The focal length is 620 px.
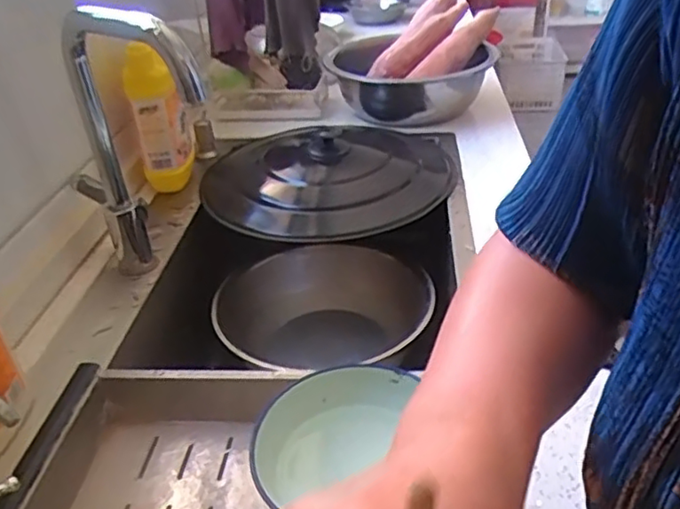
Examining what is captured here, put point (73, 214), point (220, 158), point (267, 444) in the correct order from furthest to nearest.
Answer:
point (220, 158)
point (73, 214)
point (267, 444)

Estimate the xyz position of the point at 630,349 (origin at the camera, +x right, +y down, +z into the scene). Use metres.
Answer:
(0.120, 0.039, 0.258)

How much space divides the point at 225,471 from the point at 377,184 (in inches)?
18.17

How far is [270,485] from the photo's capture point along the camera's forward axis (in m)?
0.50

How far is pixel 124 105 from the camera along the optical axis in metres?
0.93

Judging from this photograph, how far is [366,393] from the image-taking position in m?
0.56

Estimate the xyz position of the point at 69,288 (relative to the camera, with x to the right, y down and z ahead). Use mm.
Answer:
(-316, 40, 728)

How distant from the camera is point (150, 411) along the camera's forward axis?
0.60 m

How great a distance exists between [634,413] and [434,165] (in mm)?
855

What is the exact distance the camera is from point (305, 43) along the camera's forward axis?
1.14 metres

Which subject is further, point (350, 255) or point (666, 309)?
point (350, 255)

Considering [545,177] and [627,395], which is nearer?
[627,395]

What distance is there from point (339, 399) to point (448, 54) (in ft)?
2.67

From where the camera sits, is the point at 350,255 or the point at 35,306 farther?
the point at 350,255

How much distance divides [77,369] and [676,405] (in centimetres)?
53.4

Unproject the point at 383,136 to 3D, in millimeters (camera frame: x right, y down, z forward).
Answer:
(76, -206, 1081)

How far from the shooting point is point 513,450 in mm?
241

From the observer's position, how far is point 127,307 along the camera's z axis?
69.3 centimetres

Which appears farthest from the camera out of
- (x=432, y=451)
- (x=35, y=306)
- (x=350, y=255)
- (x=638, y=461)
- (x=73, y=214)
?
(x=350, y=255)

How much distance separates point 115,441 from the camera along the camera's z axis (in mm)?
598

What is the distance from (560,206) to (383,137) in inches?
31.18

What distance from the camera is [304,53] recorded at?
3.859 ft

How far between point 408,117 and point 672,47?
89.6 centimetres
